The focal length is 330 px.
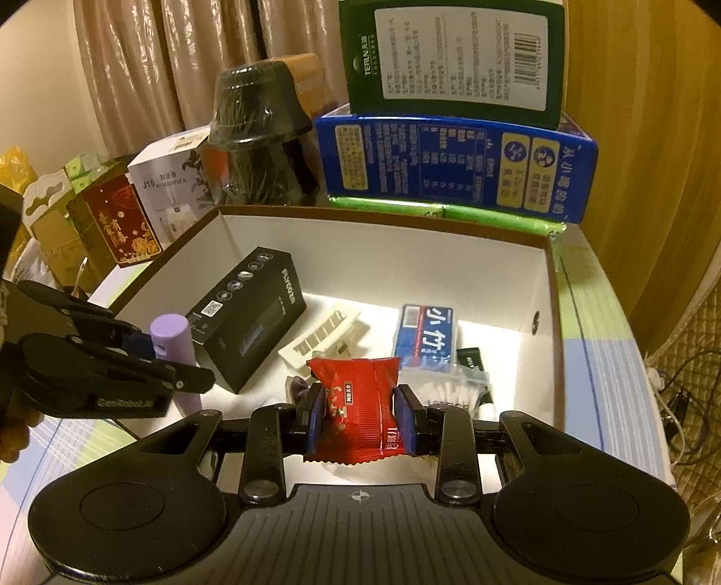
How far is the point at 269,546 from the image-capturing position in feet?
0.137

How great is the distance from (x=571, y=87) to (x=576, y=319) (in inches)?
13.90

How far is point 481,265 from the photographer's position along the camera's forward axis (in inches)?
10.98

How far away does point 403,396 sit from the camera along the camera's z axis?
4.49 inches

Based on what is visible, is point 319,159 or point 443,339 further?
point 319,159

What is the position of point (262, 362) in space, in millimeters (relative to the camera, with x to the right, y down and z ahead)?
(-96, 53, 322)

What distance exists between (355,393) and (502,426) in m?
0.062

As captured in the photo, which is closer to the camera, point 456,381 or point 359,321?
point 456,381

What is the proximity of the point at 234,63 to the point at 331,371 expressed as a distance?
1388 mm

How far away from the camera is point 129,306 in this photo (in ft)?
0.838

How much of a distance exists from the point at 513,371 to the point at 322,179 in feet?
0.961

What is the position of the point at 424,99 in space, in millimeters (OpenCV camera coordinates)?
(60, -191, 260)

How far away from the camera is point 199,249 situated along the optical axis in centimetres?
32.9

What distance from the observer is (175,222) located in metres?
0.421

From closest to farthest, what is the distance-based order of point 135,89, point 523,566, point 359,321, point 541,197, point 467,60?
point 523,566, point 467,60, point 541,197, point 359,321, point 135,89

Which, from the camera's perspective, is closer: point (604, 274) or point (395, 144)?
point (395, 144)

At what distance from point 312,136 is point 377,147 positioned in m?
0.081

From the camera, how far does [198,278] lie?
13.12 inches

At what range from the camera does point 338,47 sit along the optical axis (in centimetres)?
93.6

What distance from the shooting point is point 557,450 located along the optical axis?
6.8 centimetres

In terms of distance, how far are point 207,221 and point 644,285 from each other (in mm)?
832

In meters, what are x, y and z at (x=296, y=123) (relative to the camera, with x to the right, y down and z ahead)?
(-0.065, -0.194, 0.309)

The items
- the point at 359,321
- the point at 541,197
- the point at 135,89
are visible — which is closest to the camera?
the point at 541,197
